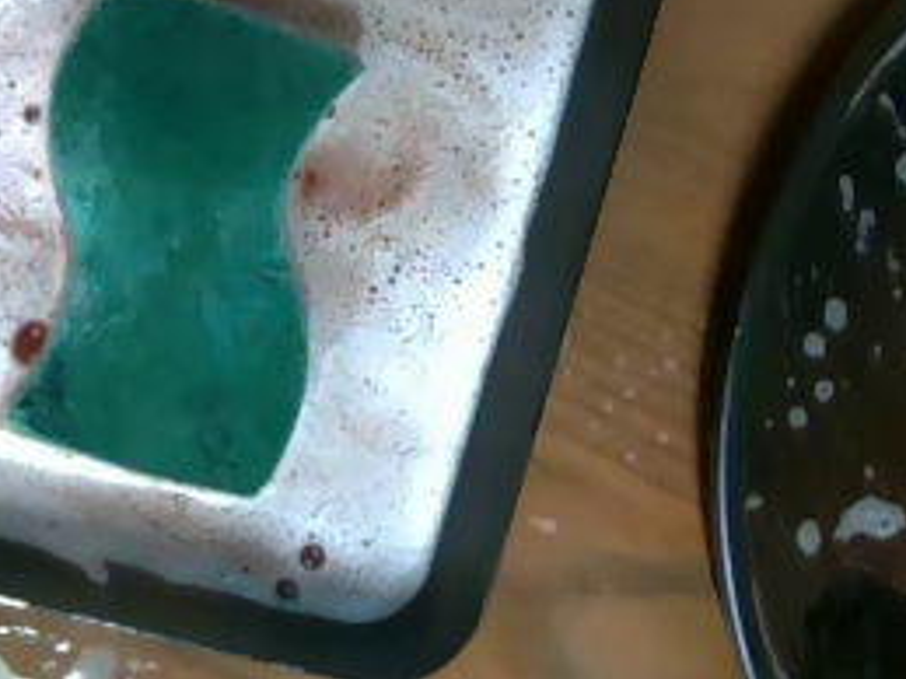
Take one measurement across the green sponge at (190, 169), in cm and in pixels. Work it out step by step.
Actual size ≈ 11.4 cm
Endpoints: (138, 470), (219, 5)
Size in pixels = √((219 - 138)² + (470 - 5)²) = 472 px
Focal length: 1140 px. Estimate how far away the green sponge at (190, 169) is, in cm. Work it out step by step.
Distance from the camera = focal length · actual size / size in pixels = 1140 · 11.4 / 472 = 27.5 cm
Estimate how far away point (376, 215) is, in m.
0.302
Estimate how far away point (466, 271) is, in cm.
30.6
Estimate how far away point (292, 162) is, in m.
0.280
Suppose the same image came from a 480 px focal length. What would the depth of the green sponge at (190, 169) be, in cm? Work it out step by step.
Distance from the camera = focal length · actual size / size in pixels = 480 · 11.4 / 472 = 11.6 cm
